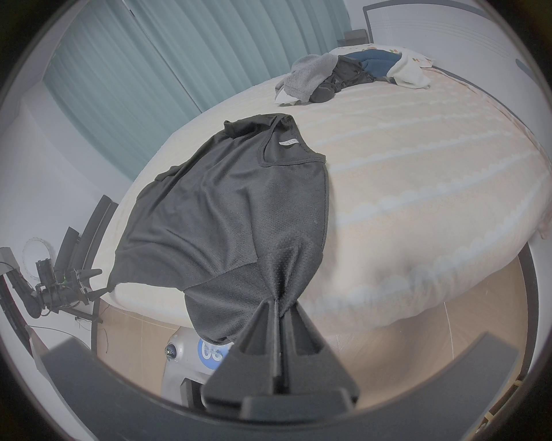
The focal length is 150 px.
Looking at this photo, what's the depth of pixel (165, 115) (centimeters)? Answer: 116.9 cm from the camera.
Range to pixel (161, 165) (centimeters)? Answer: 56.5 cm or so.
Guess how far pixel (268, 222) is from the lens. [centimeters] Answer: Pixel (268, 222) sits about 15.1 cm away.
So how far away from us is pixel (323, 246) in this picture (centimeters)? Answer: Somewhere near 13.4 cm.
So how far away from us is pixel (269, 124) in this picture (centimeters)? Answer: Somewhere near 26.8 cm.
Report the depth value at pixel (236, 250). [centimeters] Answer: The depth is 15.7 cm.
